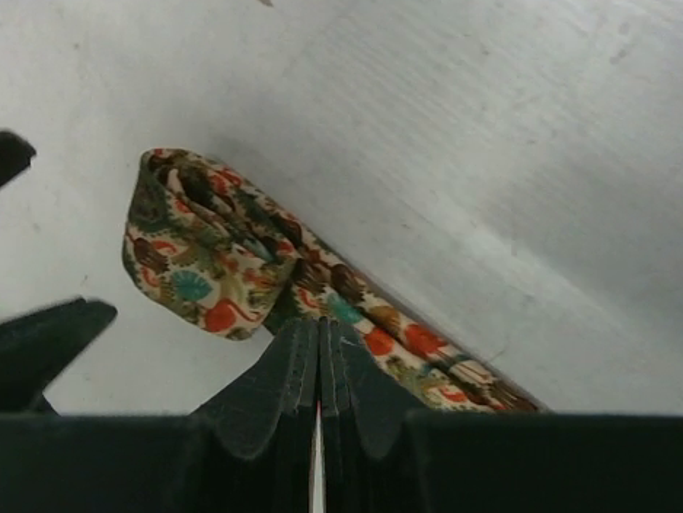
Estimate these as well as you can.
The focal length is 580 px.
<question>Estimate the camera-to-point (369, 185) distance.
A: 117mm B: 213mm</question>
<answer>B: 213mm</answer>
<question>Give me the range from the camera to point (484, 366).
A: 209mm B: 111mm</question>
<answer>A: 209mm</answer>
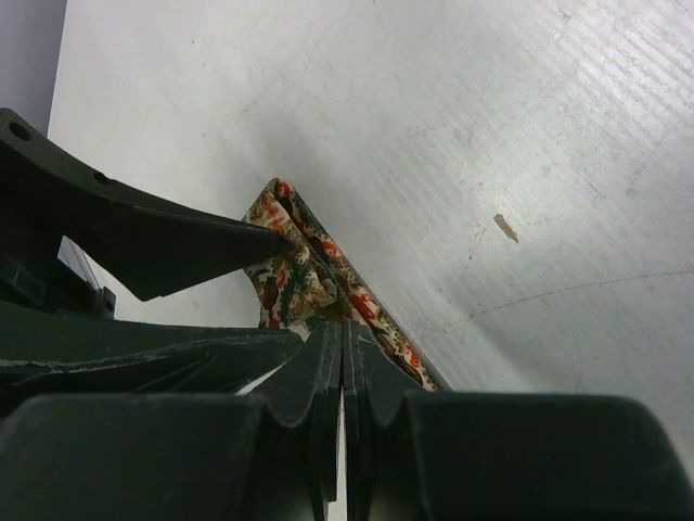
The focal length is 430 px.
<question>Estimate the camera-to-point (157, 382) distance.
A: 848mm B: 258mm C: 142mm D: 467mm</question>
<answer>C: 142mm</answer>
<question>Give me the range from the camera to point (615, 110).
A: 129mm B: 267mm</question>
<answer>A: 129mm</answer>
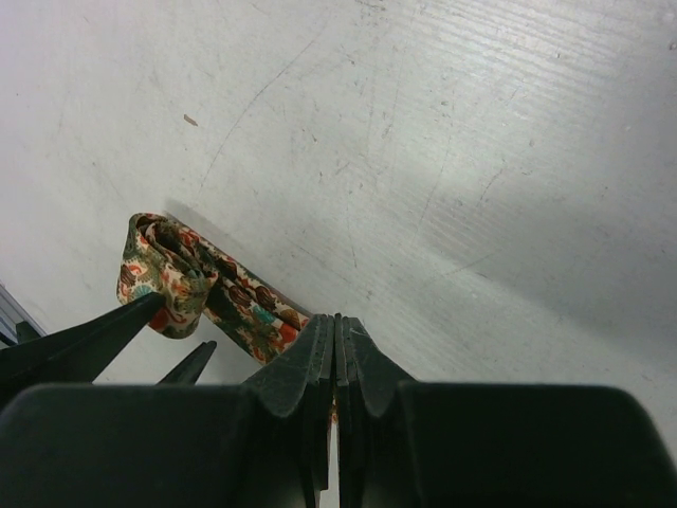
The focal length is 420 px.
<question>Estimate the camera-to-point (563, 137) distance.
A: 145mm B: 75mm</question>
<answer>A: 145mm</answer>
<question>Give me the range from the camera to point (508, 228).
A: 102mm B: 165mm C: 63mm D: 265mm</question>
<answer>B: 165mm</answer>
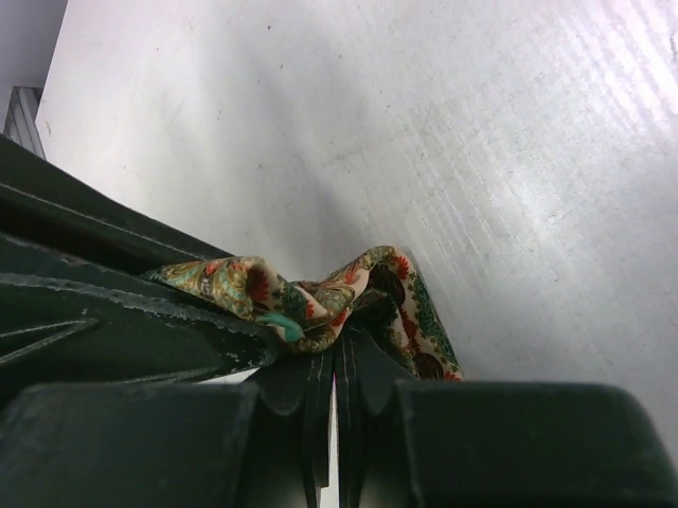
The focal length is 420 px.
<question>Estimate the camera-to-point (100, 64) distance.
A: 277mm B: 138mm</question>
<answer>A: 277mm</answer>
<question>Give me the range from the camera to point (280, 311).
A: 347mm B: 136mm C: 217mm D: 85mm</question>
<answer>D: 85mm</answer>
